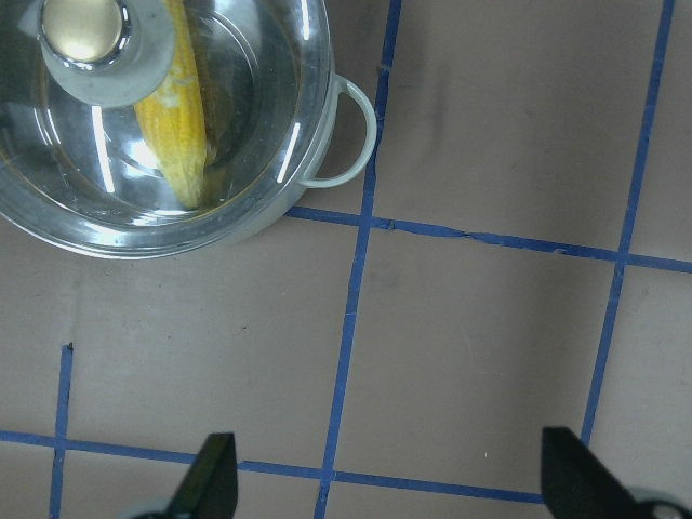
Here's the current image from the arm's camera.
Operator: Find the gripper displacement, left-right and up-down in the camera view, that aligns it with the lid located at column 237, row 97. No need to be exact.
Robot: 0.10 meters to the left, then 0.16 meters up.
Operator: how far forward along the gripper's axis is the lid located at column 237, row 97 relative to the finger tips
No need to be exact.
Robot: 0.25 meters.
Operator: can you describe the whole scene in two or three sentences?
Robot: a pale pot covered by a see-through lid sits at the top left, with a yellow corn-like item visible inside. the surface under it is greyish brown and crossed by blue lines that form a grid. two dark gripper fingers poke in at the bottom edge.
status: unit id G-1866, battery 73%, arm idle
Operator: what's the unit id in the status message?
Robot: the unit id is G-1866.
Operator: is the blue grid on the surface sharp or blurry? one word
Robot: sharp
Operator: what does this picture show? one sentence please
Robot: a pot with a clear lid and something yellow like an ear of corn inside sits on a greyish surface marked with a grid of blue lines.
